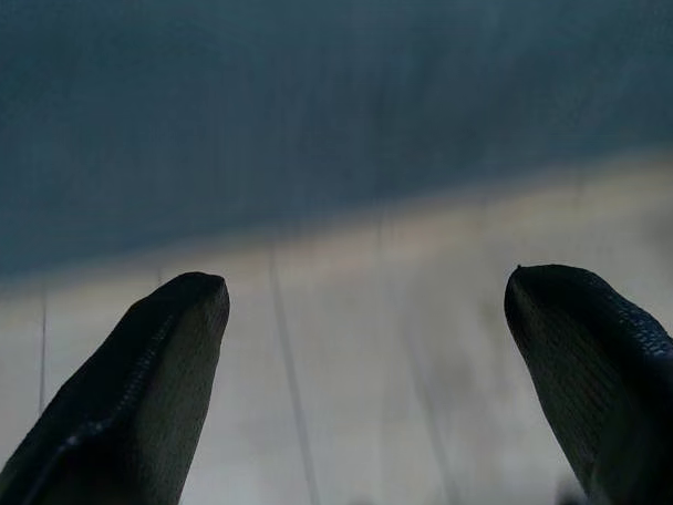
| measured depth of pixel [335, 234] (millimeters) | 760 |
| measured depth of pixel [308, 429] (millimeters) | 690 |
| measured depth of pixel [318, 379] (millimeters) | 721 |
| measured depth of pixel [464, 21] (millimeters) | 387 |
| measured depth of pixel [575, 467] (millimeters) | 76 |
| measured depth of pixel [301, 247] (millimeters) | 765 |
